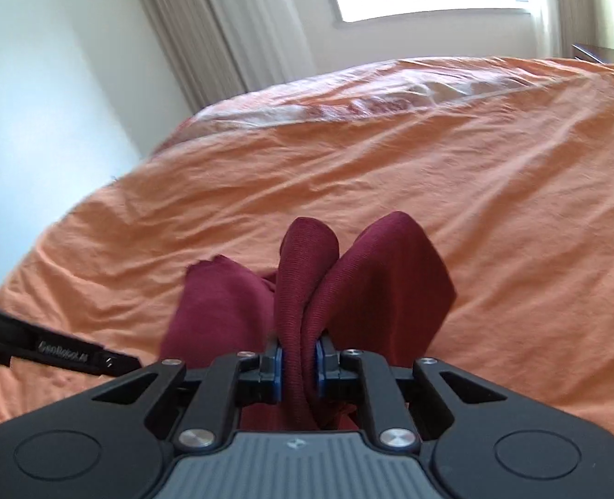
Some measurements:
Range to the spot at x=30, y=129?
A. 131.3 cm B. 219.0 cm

A. 131.3 cm

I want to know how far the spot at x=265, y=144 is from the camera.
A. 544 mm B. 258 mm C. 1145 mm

A. 544 mm

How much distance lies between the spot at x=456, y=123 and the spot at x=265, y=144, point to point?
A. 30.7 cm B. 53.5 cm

A. 30.7 cm

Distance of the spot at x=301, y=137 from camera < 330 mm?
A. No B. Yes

A. No

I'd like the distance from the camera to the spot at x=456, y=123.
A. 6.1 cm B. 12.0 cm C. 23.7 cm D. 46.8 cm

D. 46.8 cm

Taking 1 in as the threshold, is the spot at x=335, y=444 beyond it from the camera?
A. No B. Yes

B. Yes

